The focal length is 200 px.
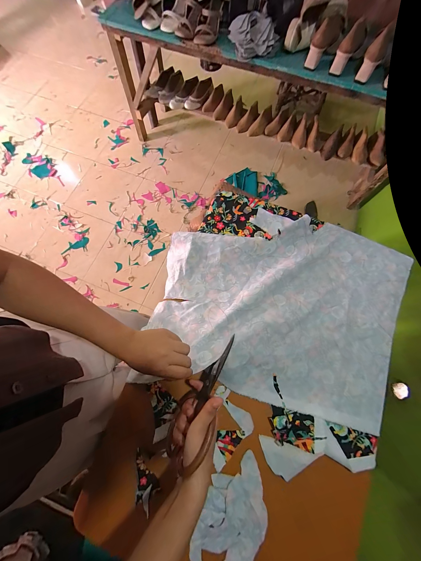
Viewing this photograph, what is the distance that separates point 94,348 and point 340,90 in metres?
1.218

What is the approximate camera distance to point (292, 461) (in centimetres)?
36.1

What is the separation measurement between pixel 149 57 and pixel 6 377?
1.370 metres

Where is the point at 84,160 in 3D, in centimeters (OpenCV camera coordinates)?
(-88.4, -84.3, 142.5)

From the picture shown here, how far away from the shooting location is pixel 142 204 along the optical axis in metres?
1.328

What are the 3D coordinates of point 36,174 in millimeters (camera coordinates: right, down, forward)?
(-1192, -728, 1396)

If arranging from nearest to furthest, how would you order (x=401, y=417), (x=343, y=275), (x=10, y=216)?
1. (x=343, y=275)
2. (x=401, y=417)
3. (x=10, y=216)

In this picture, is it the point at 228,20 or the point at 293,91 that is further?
the point at 293,91

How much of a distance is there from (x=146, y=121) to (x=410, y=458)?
2070 mm

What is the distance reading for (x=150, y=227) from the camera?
1.290 metres

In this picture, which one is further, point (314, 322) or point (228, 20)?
point (228, 20)

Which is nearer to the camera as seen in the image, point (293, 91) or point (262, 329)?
point (262, 329)

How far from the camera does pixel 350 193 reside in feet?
4.333

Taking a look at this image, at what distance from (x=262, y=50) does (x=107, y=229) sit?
1.138 meters

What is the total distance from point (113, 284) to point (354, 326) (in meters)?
1.156

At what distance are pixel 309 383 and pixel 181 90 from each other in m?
1.643

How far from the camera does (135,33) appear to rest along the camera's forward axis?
0.918 m

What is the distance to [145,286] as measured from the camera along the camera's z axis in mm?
1192

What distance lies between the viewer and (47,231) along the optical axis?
50.74 inches

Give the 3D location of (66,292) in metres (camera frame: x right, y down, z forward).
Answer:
(-0.210, 0.017, 0.295)

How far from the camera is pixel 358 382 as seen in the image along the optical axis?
1.359ft

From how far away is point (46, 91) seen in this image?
1.565m

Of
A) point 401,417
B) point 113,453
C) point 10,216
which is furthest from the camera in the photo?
point 10,216
